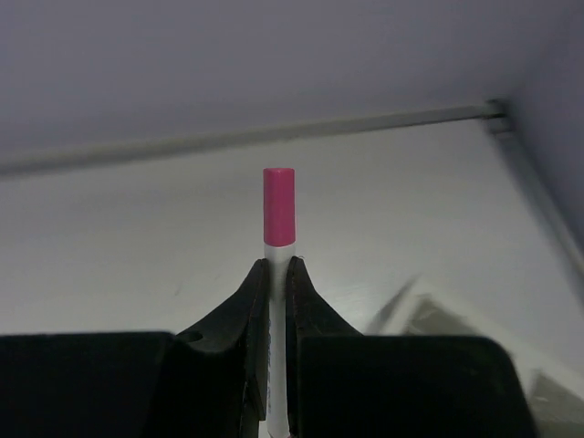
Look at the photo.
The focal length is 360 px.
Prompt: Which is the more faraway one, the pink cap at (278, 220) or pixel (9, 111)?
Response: pixel (9, 111)

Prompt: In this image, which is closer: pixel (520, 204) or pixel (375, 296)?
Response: pixel (375, 296)

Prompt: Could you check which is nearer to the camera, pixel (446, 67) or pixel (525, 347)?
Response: pixel (525, 347)

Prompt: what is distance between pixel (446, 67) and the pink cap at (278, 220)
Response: 47.1 cm

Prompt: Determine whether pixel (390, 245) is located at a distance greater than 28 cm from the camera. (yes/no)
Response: yes

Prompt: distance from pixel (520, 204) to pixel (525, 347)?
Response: 27.5 cm

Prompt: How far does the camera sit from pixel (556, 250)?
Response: 45.3 cm

